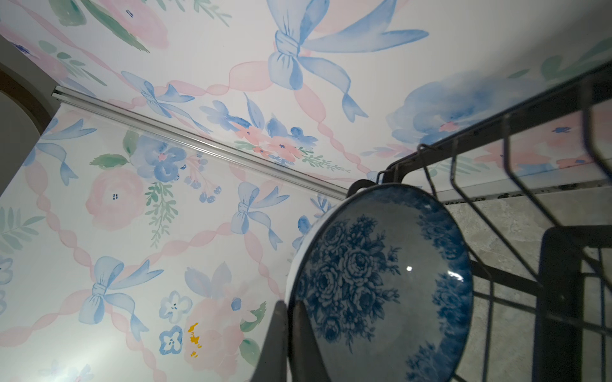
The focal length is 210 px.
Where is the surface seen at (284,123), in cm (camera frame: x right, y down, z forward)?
(-1.6, -12.1, 41.2)

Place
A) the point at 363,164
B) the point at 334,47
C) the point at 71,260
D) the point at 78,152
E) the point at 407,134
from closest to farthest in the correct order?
the point at 334,47, the point at 407,134, the point at 363,164, the point at 71,260, the point at 78,152

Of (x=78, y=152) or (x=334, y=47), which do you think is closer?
(x=334, y=47)

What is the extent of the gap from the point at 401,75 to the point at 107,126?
708 mm

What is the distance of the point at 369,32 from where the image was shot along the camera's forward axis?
20.7 centimetres

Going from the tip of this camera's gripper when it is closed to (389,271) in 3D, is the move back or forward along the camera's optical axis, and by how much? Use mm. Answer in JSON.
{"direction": "forward", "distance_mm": 43}

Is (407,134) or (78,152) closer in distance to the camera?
(407,134)

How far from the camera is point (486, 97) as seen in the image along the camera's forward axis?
22.7 cm

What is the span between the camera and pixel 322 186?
0.647 metres

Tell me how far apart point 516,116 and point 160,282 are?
65.9cm

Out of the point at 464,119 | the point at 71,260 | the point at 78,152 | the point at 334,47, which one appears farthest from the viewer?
the point at 78,152

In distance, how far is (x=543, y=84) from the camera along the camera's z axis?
0.648ft

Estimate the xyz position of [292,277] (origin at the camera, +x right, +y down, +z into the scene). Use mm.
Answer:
(0, 35, 95)

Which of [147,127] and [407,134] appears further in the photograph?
[147,127]

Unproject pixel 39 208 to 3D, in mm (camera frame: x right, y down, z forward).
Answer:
(-599, 38, 507)

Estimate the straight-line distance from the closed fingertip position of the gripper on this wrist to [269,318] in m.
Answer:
0.559

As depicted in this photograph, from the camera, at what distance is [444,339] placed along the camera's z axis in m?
0.132

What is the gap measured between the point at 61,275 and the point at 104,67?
1.459ft

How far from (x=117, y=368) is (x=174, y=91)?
23.27 inches

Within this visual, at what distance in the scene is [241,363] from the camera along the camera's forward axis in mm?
550

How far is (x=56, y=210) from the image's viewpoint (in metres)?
0.512

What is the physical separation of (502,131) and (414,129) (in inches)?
9.08

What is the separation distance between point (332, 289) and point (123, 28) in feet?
1.363

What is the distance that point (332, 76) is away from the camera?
27.1 centimetres

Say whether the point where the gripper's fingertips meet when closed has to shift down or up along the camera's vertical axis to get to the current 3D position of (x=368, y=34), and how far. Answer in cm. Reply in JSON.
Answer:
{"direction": "up", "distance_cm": 19.4}

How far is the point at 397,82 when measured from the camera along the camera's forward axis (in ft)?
0.812

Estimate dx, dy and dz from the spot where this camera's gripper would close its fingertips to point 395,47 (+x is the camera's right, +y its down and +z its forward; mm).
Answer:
(102, -183, 116)
